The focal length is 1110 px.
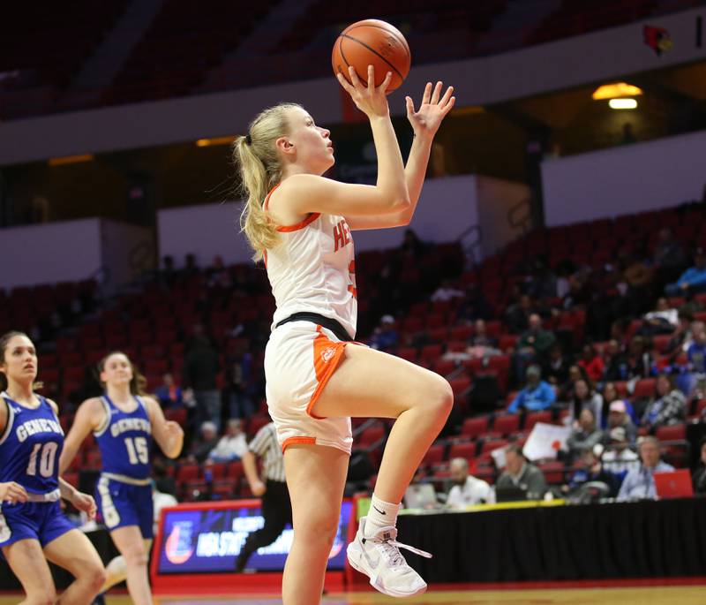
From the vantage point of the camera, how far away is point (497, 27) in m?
21.4

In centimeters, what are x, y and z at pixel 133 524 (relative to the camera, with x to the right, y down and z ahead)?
(-136, 138, 692)

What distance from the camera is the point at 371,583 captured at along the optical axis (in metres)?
3.56

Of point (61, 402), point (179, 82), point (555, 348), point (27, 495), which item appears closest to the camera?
point (27, 495)

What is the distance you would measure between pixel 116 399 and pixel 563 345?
26.5 feet

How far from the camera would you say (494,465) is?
1125cm

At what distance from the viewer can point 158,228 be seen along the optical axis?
22.9m

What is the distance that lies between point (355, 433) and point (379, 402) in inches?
405

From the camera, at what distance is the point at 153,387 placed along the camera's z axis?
1711 cm

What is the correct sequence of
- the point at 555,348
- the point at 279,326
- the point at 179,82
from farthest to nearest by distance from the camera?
the point at 179,82
the point at 555,348
the point at 279,326

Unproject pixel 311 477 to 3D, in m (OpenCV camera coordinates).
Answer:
(-0.14, 0.58, 3.67)

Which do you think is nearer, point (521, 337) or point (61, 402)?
point (521, 337)

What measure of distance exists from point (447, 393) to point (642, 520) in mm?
6000

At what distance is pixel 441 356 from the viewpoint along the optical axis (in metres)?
15.0

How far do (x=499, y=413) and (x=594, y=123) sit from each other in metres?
11.6

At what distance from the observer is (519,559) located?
31.4 feet

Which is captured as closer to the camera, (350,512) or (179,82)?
(350,512)

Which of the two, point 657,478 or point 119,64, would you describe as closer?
point 657,478

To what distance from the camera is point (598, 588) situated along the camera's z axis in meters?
8.66

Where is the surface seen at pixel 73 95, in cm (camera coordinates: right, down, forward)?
(-590, -436, 2350)

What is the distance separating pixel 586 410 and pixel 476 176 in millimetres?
10351

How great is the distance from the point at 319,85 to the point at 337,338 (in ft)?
59.6

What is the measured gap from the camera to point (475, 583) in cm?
967
